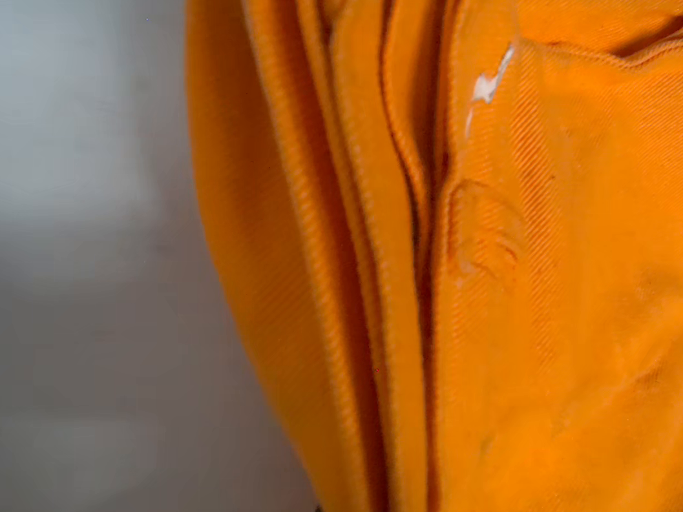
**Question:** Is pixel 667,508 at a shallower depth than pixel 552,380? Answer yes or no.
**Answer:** No.

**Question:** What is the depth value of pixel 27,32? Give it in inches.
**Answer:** 4.0 inches.

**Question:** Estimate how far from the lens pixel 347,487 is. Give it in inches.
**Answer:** 2.8 inches.

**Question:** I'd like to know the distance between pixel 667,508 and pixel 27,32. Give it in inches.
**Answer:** 9.8 inches.

